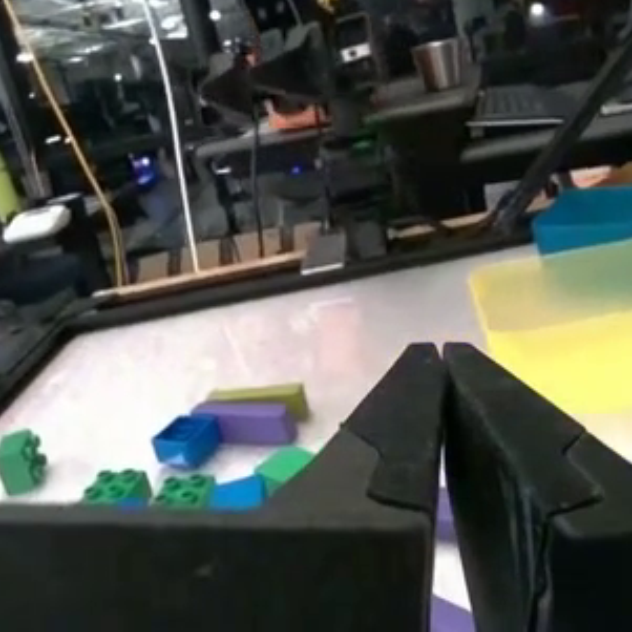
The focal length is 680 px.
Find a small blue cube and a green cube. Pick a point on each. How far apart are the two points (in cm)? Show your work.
Small blue cube: at (187, 444), depth: about 45.3 cm
Green cube: at (116, 486), depth: about 41.5 cm
Difference across the image: about 3.8 cm
Depth difference = 45.3 - 41.5 = 3.8 cm
Distance = sqrt(difference across the image^2 + depth difference^2) = sqrt(3.8^2 + 3.8^2) = 5.4 cm
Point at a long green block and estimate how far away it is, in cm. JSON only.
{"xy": [284, 393], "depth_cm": 48.7}
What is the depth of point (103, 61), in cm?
331.8
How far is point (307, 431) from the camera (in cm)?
47.5
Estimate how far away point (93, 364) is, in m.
0.69
